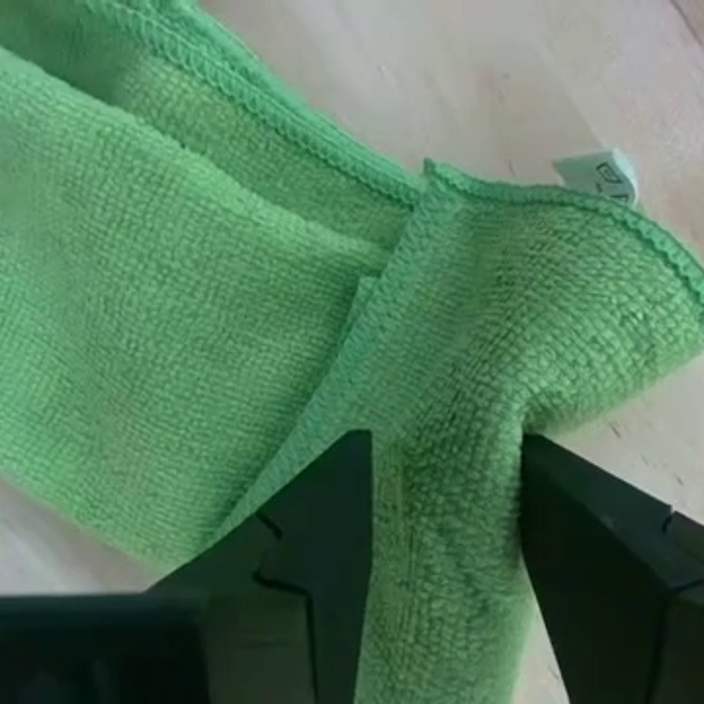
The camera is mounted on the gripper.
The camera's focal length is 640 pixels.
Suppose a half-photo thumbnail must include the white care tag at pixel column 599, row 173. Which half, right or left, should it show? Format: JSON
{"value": "right"}
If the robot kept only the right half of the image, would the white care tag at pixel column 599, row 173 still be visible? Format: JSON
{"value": "yes"}
